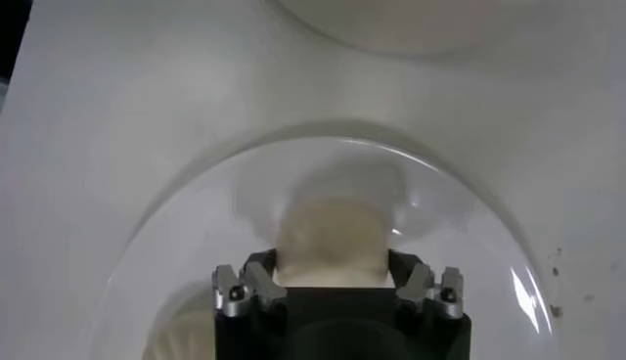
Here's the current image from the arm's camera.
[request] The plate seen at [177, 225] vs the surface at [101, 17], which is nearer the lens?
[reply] Of the plate seen at [177, 225] and the surface at [101, 17], the lower depth value goes to the plate seen at [177, 225].
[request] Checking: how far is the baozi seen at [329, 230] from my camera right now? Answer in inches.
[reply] From the viewpoint of this photo, the baozi seen at [329, 230] is 9.3 in away.
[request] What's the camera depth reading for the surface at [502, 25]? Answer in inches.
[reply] The depth of the surface at [502, 25] is 10.9 in.
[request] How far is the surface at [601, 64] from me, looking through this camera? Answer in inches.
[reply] The surface at [601, 64] is at a depth of 11.0 in.
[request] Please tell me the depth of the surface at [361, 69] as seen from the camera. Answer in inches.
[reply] From the viewpoint of this photo, the surface at [361, 69] is 10.4 in away.
